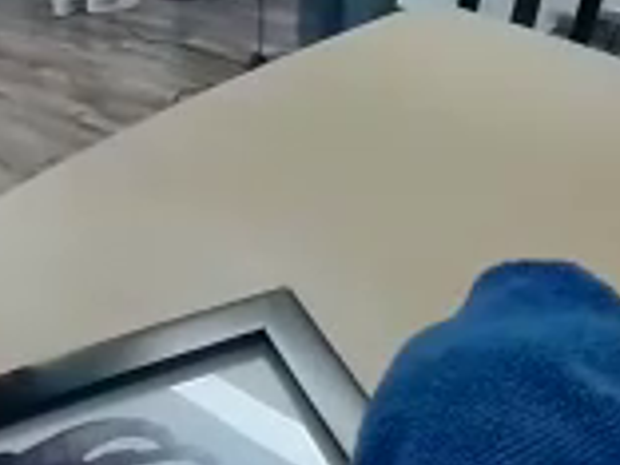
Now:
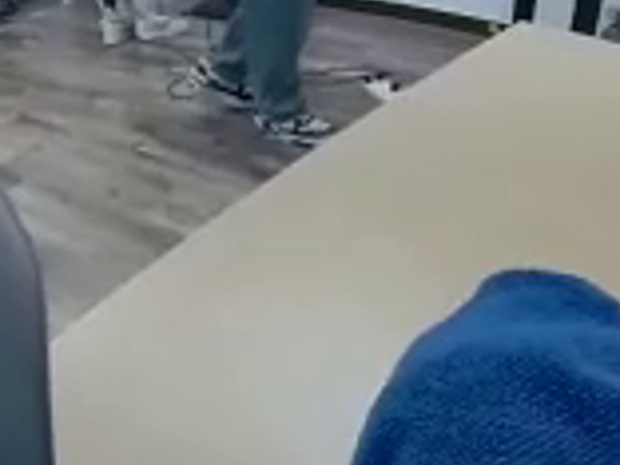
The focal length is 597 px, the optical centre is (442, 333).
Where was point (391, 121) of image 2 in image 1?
[288, 69]
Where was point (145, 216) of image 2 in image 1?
hidden
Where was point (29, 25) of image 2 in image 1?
out of view
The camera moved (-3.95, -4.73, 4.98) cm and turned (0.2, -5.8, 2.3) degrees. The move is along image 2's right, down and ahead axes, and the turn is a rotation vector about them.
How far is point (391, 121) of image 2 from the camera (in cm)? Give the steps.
Match in image 1: (288, 69)
Lens distortion: too large to triangulate
Depth ≈ 31.1 cm
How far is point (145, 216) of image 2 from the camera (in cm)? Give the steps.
Match in image 1: hidden, so can't triangulate
Depth ≈ 154.0 cm
